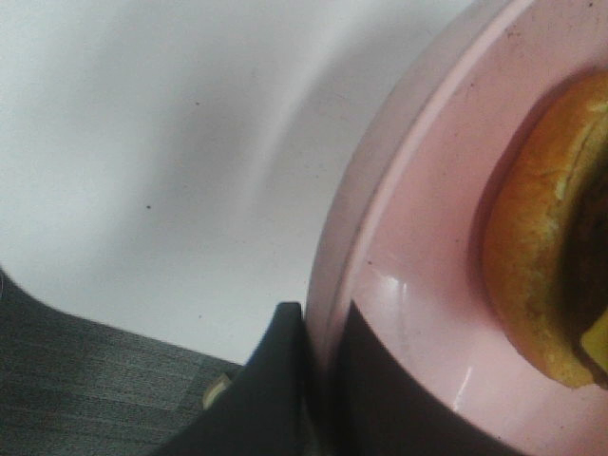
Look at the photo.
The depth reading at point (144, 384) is 1033 millimeters.
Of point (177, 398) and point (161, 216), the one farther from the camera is point (177, 398).
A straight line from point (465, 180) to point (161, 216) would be 112 millimeters long.
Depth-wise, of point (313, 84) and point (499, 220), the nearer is point (499, 220).
